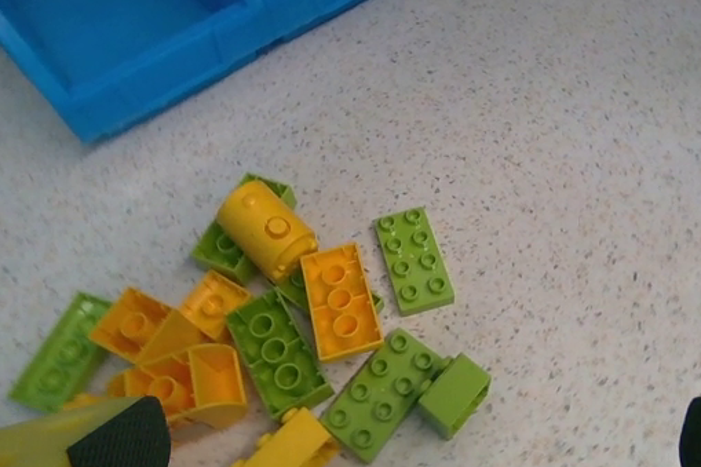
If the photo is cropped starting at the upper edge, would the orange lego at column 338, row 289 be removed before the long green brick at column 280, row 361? yes
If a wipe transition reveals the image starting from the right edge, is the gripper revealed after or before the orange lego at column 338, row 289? before
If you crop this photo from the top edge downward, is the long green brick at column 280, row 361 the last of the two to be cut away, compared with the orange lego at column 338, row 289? yes
